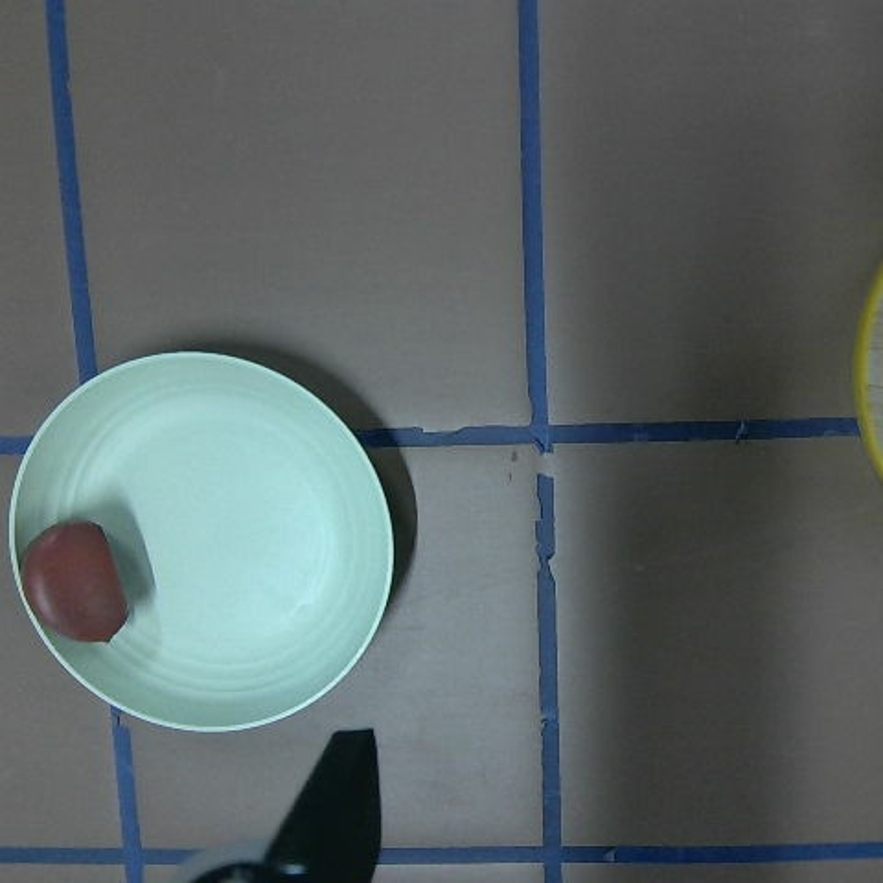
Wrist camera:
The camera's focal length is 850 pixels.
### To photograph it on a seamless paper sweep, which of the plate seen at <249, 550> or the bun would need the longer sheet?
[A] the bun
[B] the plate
[B]

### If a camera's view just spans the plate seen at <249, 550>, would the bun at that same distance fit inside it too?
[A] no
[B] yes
[B]

